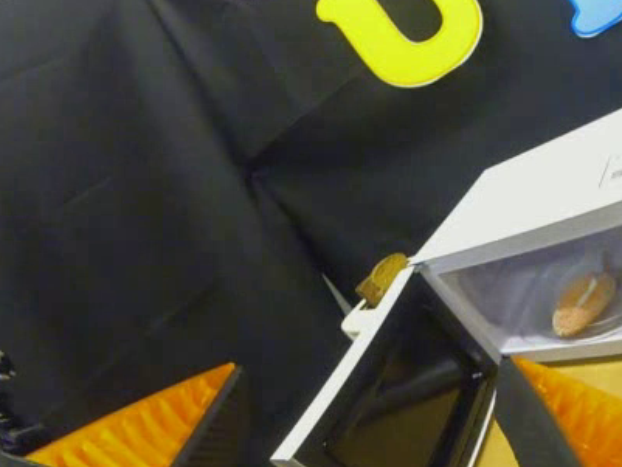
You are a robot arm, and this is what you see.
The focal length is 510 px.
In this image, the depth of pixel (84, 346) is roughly 1290 millimetres.
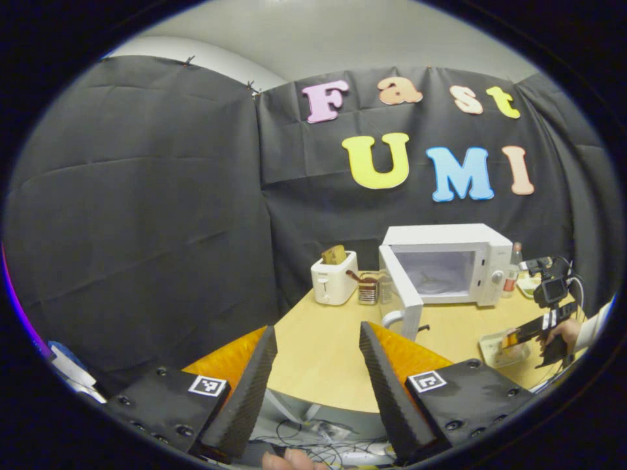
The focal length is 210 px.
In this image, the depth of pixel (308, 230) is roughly 1175 millimetres.
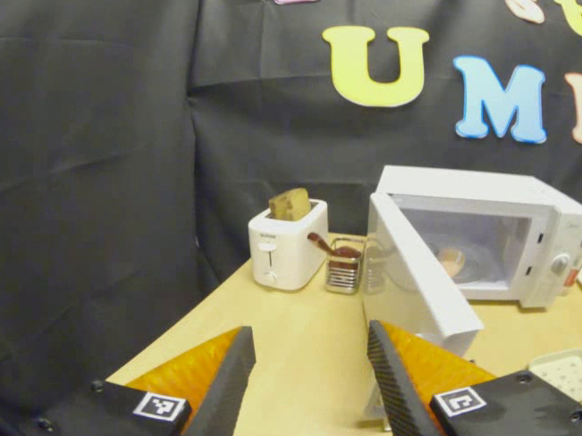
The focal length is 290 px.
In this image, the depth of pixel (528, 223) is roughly 393 millimetres.
